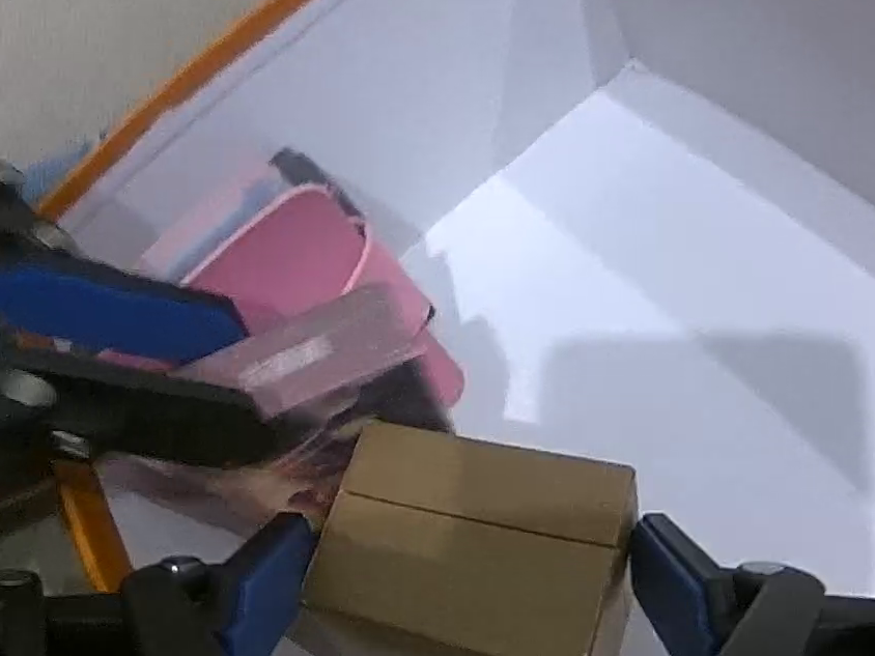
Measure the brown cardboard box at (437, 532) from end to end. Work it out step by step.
Real size ≈ 5.2 cm
Edges: (333, 506), (620, 578)
Apparent size = √((620 - 333)² + (578 - 506)²) = 296 px
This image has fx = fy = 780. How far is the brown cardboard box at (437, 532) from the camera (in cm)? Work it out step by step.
Depth = focal length · real size / apparent size = 780 · 5.2 / 296 = 13.7 cm
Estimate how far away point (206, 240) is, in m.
0.177
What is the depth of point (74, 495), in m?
0.138
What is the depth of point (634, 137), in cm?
27.7
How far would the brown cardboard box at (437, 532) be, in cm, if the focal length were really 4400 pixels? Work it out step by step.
Depth = focal length · real size / apparent size = 4400 · 5.2 / 296 = 77.3 cm
